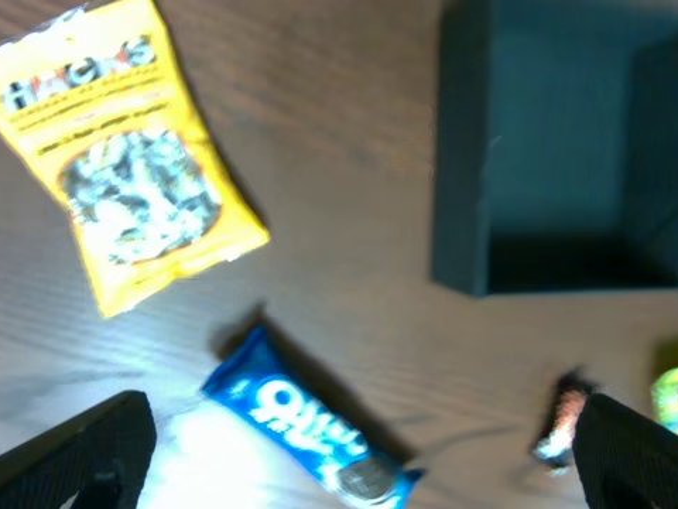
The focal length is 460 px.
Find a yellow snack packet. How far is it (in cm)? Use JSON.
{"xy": [76, 86], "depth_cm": 26.3}
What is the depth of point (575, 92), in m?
0.38
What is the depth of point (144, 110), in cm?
27.1
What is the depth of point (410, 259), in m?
0.35
